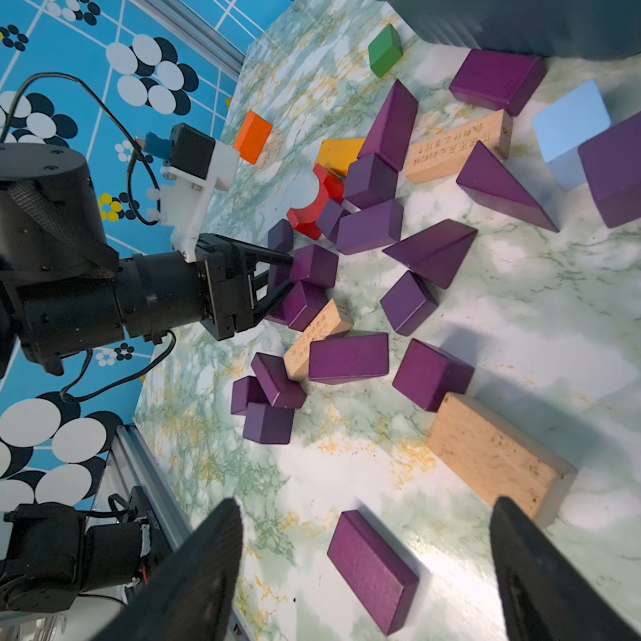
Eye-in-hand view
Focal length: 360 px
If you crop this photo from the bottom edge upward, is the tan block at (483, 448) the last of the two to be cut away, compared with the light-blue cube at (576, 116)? no
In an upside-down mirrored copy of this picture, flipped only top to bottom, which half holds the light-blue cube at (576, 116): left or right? right
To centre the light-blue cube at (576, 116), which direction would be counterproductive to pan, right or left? left
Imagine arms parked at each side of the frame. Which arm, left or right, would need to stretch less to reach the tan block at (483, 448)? right
